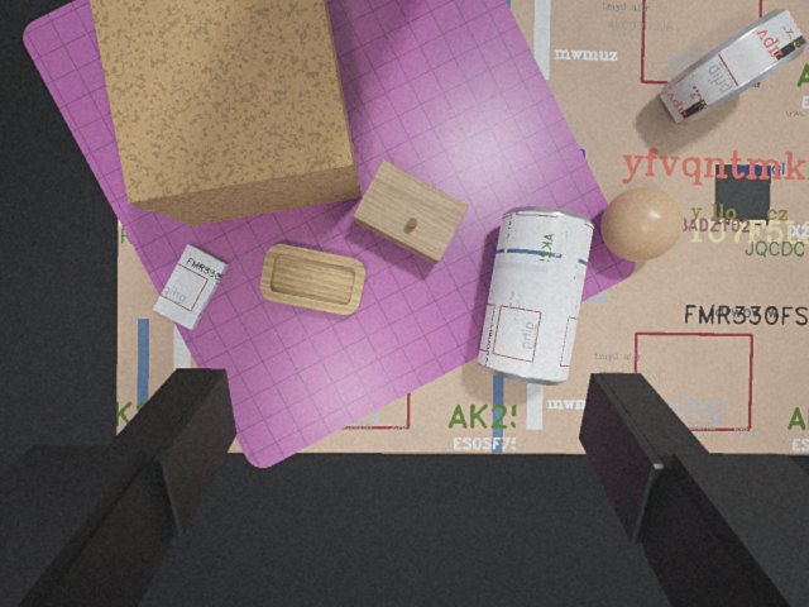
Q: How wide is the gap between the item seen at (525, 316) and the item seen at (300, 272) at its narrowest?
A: Roughly 9.7 cm.
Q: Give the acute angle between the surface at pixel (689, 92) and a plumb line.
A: Roughly 14 degrees.
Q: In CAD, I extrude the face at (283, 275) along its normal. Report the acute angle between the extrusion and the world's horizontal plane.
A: Roughly 90 degrees.
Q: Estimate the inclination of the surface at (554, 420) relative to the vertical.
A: Roughly 90 degrees.
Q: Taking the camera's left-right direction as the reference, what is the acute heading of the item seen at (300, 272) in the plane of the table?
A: Roughly 11 degrees.
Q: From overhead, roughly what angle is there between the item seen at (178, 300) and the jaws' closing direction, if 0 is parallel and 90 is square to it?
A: Roughly 62 degrees.
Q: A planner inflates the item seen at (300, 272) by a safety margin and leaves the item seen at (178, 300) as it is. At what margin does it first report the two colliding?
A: Roughly 3.1 cm.
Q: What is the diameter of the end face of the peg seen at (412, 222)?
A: Roughly 0.7 cm.
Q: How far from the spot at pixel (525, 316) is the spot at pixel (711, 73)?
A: Roughly 20.8 cm.
